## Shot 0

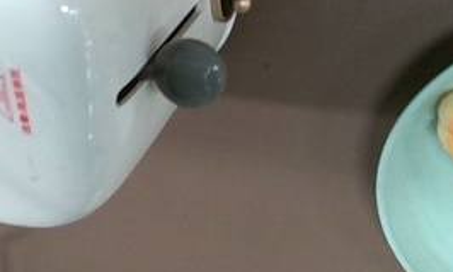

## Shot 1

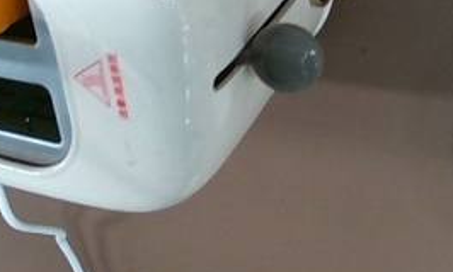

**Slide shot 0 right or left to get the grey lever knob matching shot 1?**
Right.

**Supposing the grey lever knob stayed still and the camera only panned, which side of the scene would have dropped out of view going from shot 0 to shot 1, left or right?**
Right.

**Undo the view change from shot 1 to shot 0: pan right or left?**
Left.

